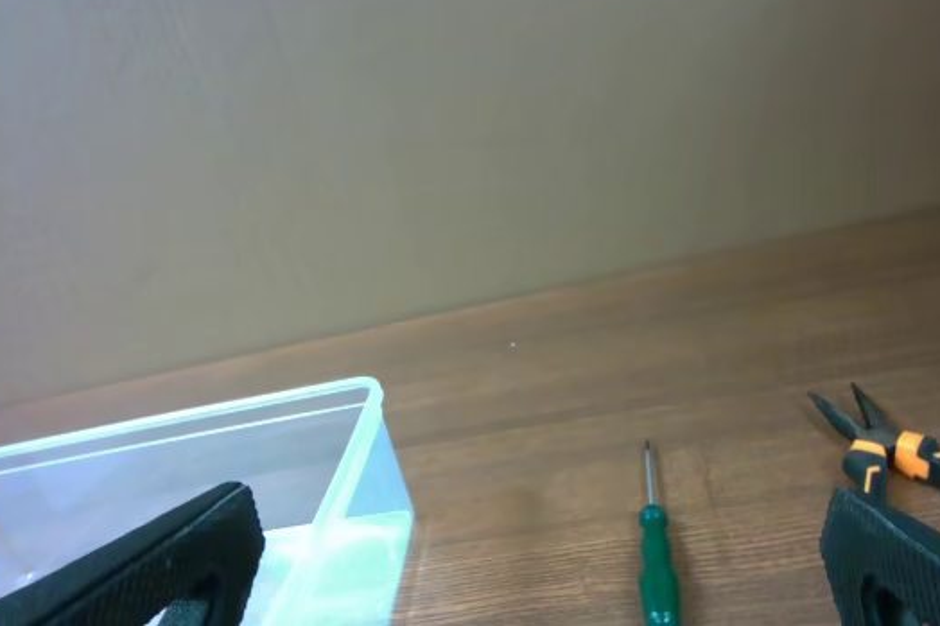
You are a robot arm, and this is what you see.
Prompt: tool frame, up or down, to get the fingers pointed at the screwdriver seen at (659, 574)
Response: Down.

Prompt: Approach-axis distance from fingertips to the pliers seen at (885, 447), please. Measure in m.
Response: ~0.177 m.

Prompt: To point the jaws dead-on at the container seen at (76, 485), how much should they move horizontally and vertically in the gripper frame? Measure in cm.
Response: Left by 29.9 cm, down by 18.7 cm.

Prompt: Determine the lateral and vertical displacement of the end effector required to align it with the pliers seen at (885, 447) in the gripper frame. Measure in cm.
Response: Right by 18.1 cm, down by 12.7 cm.

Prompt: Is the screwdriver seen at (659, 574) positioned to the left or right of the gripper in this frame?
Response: Right.

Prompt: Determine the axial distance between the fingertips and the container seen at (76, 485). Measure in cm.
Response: ~21.0 cm.

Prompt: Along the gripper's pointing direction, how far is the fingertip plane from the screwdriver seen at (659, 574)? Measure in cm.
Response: ~12.2 cm.

